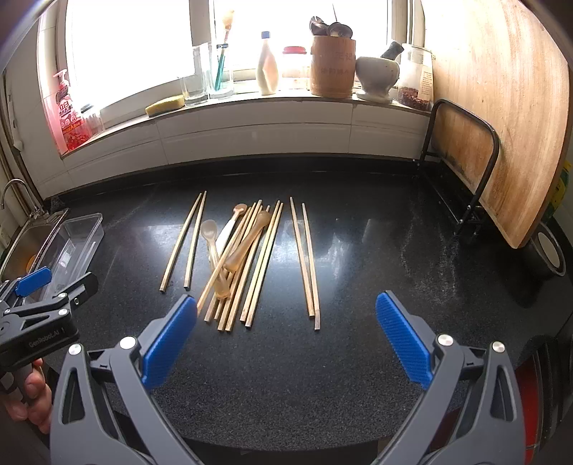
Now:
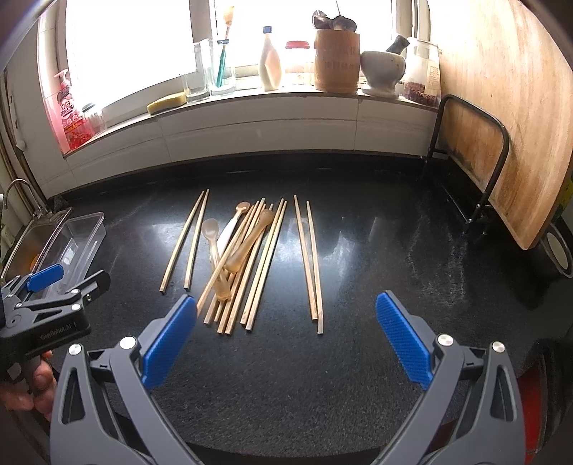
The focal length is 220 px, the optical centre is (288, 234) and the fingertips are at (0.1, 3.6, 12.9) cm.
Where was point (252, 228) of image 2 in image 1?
[250, 229]
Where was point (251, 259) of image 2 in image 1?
[249, 259]
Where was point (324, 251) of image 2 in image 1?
[319, 251]
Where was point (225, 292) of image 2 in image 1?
[225, 290]
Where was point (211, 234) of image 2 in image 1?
[209, 235]
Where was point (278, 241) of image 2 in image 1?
[274, 242]
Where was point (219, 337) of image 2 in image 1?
[219, 334]
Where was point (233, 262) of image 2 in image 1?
[232, 261]
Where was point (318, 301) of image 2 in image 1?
[314, 299]
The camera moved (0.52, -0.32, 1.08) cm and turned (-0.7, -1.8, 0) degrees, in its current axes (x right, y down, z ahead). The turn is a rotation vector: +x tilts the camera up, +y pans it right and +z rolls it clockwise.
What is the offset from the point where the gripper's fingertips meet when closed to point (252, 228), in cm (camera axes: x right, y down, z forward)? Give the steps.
Match in image 1: (250, 229)
Lens distortion: small
With the camera's turn undone = (250, 229) rotated by (0.7, 1.8, 0) degrees = (257, 226)
Shift in x = 257 - 252 = 5 px, too small to triangulate
Depth by eye ≈ 35.3 cm
Right of the camera = (x - centre x) · depth / focal length = (252 - 288) · 35.3 / 220 = -5.8 cm
Down from the camera = (y - centre y) · depth / focal length = (228 - 234) · 35.3 / 220 = -1.0 cm
Offset = (right, down, depth) - fingertips = (-5.8, -1.0, 35.3) - (0.1, 3.6, 12.9) = (-5.9, -4.6, 22.4) cm
Would closing now pinch that exact spot? no
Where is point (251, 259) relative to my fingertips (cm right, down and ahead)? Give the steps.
Match in image 1: (249, 259)
Lens distortion: small
With the camera's turn undone = (249, 259) rotated by (0.7, 1.8, 0) degrees = (256, 256)
Shift in x = 256 - 251 = 5 px, too small to triangulate
Depth by eye ≈ 31.2 cm
Right of the camera ≈ -5.4 cm
Down from the camera ≈ 3.6 cm
Offset = (right, down, depth) - fingertips = (-5.4, 3.6, 31.2) - (0.1, 3.6, 12.9) = (-5.5, 0.0, 18.3) cm
Would closing now pinch that exact spot? no
